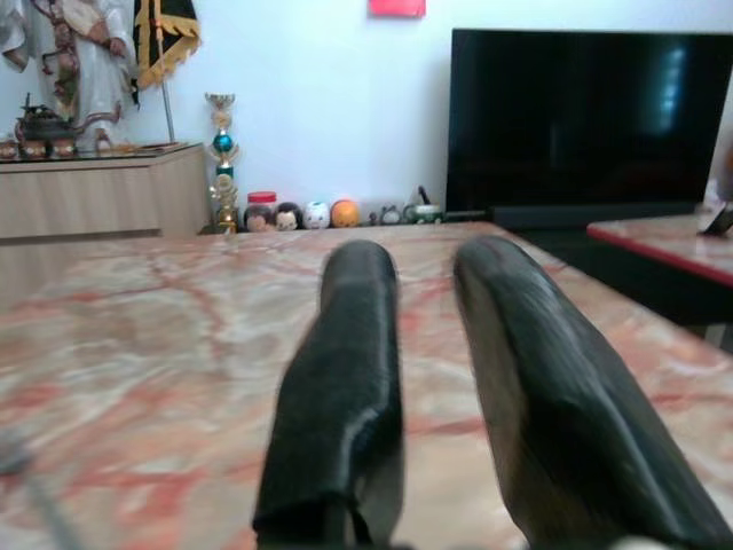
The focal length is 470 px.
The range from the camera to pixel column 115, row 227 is 1.059 meters.
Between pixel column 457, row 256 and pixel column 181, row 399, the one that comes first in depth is pixel column 457, row 256.
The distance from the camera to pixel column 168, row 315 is 0.600 meters.
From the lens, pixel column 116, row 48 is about 1.228 meters away.
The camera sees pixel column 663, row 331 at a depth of 0.533 meters.
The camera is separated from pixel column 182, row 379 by 0.453 meters.
